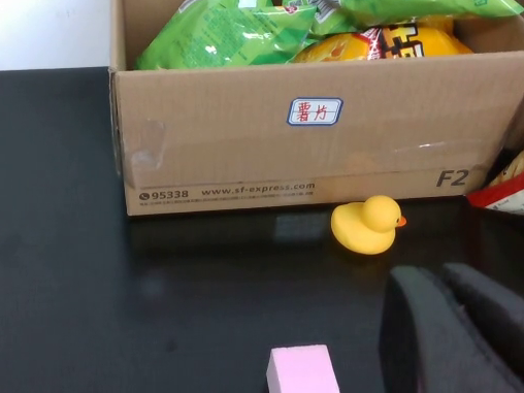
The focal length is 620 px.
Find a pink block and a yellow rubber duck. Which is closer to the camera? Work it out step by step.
Pink block: pixel (298, 369), depth ≈ 39.6 cm
Yellow rubber duck: pixel (364, 227), depth ≈ 49.4 cm
Depths: 39.6 < 49.4
Closer: pink block
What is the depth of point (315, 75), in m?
0.424
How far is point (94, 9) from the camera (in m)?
0.628
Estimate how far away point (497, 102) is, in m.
0.457
